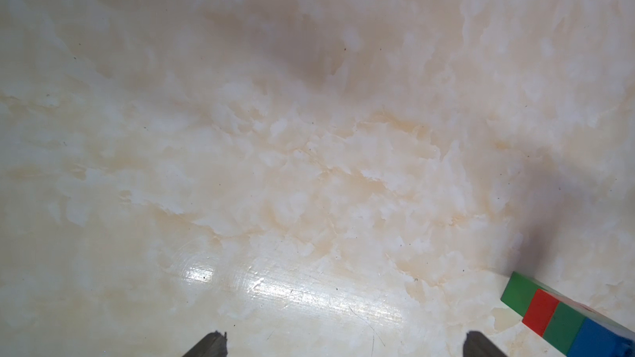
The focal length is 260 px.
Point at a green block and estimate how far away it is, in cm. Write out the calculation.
Location: (567, 320)
Opposite edges: (553, 346), (573, 307)
Size in pixels = √((573 - 553)² + (346 - 307)²) = 44 px
Real size ≈ 3.2 cm
Distance from the camera = focal length · real size / size in pixels = 260 · 3.2 / 44 = 18.9 cm
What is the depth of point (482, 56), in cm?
21.5
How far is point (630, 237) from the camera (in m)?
0.294
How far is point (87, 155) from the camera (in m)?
0.170
